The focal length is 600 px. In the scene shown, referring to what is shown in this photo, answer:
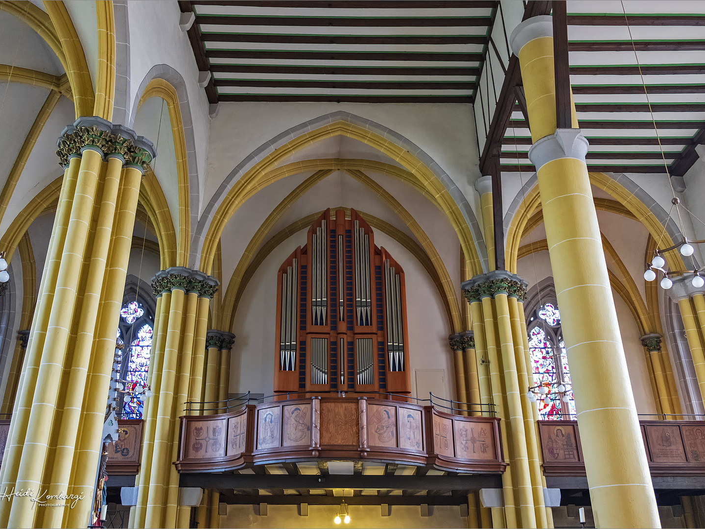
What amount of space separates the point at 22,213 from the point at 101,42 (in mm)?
6477

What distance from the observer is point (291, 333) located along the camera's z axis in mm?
14708

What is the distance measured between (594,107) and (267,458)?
971cm

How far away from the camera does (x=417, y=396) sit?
16.6m

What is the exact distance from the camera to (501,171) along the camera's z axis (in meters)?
14.1

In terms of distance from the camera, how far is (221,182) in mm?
13409

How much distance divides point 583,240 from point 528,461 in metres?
6.56

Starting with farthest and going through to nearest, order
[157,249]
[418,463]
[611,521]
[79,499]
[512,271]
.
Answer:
[157,249] → [512,271] → [418,463] → [79,499] → [611,521]

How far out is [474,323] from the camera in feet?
43.3

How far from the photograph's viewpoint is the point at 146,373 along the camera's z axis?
1702 centimetres

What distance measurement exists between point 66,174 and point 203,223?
16.7 ft

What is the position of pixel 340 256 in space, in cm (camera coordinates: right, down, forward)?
(-32, -21, 1560)

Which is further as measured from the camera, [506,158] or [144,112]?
[506,158]

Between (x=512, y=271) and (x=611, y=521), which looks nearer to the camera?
(x=611, y=521)

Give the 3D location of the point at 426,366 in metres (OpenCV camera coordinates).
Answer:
(2.09, 2.91, 17.22)

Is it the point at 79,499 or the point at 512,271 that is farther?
the point at 512,271

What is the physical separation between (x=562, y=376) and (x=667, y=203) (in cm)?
595

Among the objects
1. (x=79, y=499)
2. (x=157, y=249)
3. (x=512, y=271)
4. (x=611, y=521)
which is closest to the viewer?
(x=611, y=521)

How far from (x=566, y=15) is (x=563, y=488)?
8930 mm

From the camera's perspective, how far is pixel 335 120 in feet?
46.1

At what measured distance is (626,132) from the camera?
44.7 ft

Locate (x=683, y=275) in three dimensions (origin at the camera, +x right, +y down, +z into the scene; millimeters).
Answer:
(7185, 229, 13309)

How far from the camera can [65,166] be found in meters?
8.14
